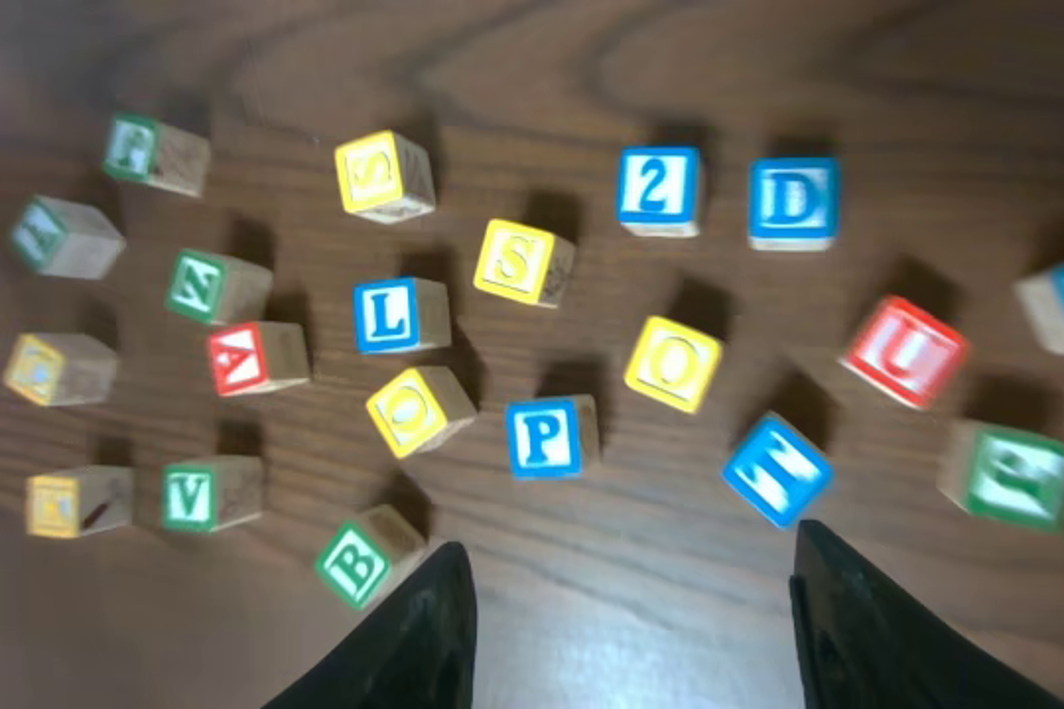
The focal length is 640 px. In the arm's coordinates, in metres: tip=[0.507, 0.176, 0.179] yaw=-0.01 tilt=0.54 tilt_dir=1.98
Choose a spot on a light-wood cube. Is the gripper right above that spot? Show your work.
Light-wood cube: at (62, 365)
Spot straight below the gripper: (718, 459)
Gap right in the picture ≈ -0.327 m
Gap up in the picture ≈ 0.039 m
Picture right, in the arm's axes = (cos(yaw), sin(yaw)) = (cos(-0.01), sin(-0.01)) = (1.000, -0.010)
Picture up, in the arm's axes = (-sin(yaw), cos(yaw)) = (0.010, 1.000)
Move = gap right × picture right + gap up × picture up = -0.327 × (1.000, -0.010) + 0.039 × (0.010, 1.000) = (-0.327, 0.042) m
Goal = tip + move = (0.507, 0.176) + (-0.327, 0.042) = (0.180, 0.218) m
Length of the move = √((-0.327)² + 0.042²) = 0.330 m
Lined up (within 0.02 m)? 0.330 ≥ 0.02, so no
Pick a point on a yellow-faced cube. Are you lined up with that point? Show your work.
Yellow-faced cube: at (381, 160)
Spot straight below the gripper: (718, 459)
Gap right in the picture ≈ -0.142 m
Gap up in the picture ≈ 0.128 m
Picture right, in the arm's axes = (cos(yaw), sin(yaw)) = (cos(-0.01), sin(-0.01)) = (1.000, -0.010)
Picture up, in the arm's axes = (-sin(yaw), cos(yaw)) = (0.010, 1.000)
Move = gap right × picture right + gap up × picture up = -0.142 × (1.000, -0.010) + 0.128 × (0.010, 1.000) = (-0.141, 0.129) m
Goal = tip + move = (0.507, 0.176) + (-0.141, 0.129) = (0.366, 0.305) m
Length of the move = √((-0.141)² + 0.129²) = 0.191 m
Lined up (within 0.02 m)? 0.191 ≥ 0.02, so no
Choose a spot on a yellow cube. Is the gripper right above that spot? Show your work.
Yellow cube: at (674, 357)
Spot straight below the gripper: (718, 459)
Gap right in the picture ≈ -0.014 m
Gap up in the picture ≈ 0.042 m
Picture right, in the arm's axes = (cos(yaw), sin(yaw)) = (cos(-0.01), sin(-0.01)) = (1.000, -0.010)
Picture up, in the arm's axes = (-sin(yaw), cos(yaw)) = (0.010, 1.000)
Move = gap right × picture right + gap up × picture up = -0.014 × (1.000, -0.010) + 0.042 × (0.010, 1.000) = (-0.014, 0.042) m
Goal = tip + move = (0.507, 0.176) + (-0.014, 0.042) = (0.493, 0.218) m
Length of the move = √((-0.014)² + 0.042²) = 0.044 m
Lined up (within 0.02 m)? 0.044 ≥ 0.02, so no
